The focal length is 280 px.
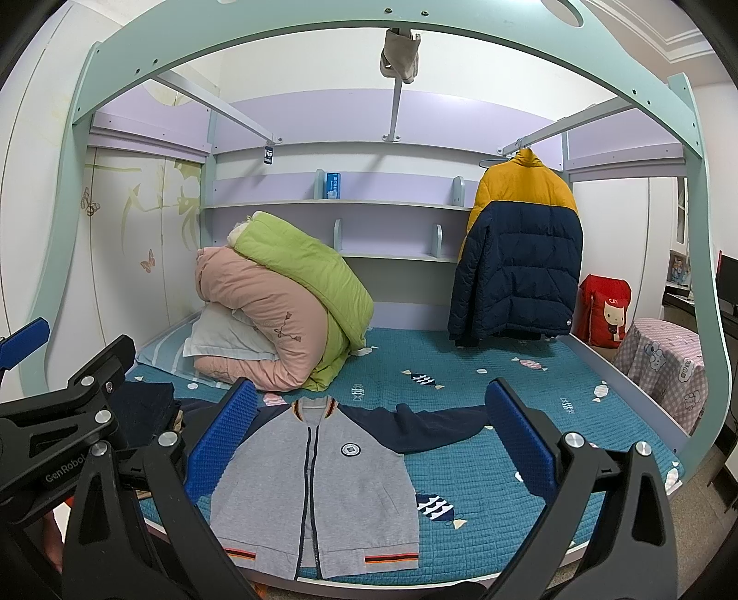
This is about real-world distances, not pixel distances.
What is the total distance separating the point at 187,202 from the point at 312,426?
117.6 centimetres

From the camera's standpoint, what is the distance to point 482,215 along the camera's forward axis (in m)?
0.942

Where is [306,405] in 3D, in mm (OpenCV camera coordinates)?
(-194, 324, 834)

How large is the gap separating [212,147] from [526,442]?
166.9cm

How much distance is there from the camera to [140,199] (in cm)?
80.9

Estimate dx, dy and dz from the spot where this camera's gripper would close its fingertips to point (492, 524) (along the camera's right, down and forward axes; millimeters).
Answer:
(261, 435, 292)

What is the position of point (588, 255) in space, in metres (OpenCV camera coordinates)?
(1.240, -0.258, 1.244)

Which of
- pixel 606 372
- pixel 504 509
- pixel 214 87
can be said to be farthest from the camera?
pixel 214 87

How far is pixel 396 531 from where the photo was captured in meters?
0.423

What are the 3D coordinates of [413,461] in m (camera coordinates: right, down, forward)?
(0.112, 0.403, 0.632)

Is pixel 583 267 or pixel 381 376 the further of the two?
pixel 583 267

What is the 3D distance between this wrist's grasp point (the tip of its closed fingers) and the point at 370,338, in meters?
1.209

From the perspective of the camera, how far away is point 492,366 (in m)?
1.065

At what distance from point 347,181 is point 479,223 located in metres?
0.653

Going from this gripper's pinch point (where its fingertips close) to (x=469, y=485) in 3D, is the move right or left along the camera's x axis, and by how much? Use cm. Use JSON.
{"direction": "right", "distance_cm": 23.7}

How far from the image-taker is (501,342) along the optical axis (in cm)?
126.6

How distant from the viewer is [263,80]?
1091mm

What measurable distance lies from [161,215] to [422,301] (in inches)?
51.49

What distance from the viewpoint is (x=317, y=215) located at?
1274 millimetres

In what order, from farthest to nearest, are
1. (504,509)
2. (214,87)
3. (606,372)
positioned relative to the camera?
(214,87) > (606,372) > (504,509)

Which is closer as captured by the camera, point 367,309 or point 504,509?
point 504,509

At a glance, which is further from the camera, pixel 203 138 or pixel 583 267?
pixel 583 267

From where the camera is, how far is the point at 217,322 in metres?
0.896

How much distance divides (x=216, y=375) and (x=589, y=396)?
1.350 m

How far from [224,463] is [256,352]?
87.5 cm

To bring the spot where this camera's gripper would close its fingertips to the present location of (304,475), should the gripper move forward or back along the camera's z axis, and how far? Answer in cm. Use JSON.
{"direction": "forward", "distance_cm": 44.1}

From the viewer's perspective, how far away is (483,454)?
633 millimetres
